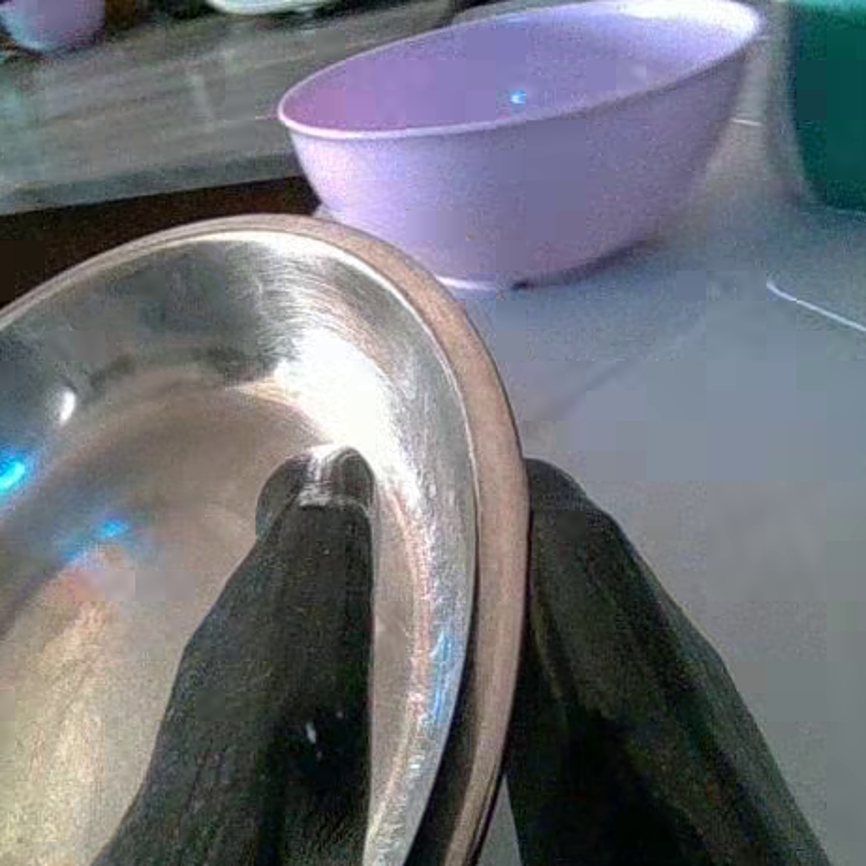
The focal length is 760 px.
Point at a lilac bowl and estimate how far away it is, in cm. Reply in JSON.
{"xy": [519, 145], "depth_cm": 18.5}
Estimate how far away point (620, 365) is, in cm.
19.6
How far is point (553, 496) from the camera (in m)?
0.081
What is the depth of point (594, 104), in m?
0.180
